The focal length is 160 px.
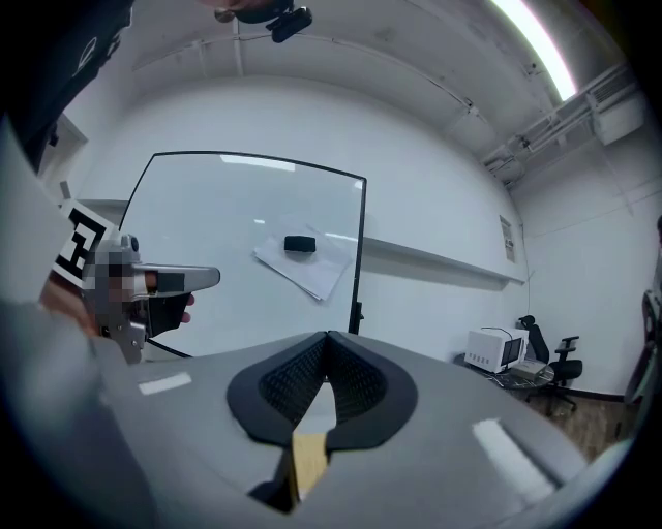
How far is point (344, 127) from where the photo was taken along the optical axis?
1.040 metres

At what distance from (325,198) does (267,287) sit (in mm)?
429

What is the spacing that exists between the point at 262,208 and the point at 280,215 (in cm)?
8.3

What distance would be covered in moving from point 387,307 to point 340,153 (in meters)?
1.079

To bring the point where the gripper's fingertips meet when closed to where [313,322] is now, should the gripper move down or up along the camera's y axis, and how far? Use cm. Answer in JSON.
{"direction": "down", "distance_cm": 17.5}

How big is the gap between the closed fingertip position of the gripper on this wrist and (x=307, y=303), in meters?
0.458

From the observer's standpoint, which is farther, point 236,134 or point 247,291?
point 236,134

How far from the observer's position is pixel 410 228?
937 millimetres

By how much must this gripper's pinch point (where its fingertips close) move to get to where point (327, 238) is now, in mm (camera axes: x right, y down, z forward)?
(-10, -138, 502)

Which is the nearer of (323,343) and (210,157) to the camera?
(323,343)

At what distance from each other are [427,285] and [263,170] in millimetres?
1261

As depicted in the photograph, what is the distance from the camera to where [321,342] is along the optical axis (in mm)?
97

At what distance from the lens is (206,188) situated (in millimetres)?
535

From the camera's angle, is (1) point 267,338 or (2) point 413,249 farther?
(2) point 413,249

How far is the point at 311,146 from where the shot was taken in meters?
0.916

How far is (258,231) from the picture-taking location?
0.552 m

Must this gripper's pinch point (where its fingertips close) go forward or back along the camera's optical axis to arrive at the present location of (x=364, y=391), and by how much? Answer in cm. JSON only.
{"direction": "back", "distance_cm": 4.0}

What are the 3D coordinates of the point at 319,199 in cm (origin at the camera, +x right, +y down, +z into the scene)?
(-5.4, -25.4, 63.6)

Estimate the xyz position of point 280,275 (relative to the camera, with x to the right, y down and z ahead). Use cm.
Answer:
(-18.2, 5.6, 54.2)

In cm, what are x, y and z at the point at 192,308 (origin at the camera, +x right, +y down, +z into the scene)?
(-50.5, 17.8, 44.5)

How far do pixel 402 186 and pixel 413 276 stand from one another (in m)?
0.654

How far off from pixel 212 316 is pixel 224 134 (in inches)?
46.66

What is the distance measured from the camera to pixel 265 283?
1.722ft

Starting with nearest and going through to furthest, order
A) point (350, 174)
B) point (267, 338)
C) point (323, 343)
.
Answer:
point (323, 343), point (267, 338), point (350, 174)

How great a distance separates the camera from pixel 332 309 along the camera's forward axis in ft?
1.841

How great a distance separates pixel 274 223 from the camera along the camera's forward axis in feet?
1.877

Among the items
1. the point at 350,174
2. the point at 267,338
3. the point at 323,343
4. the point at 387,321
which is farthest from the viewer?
the point at 387,321
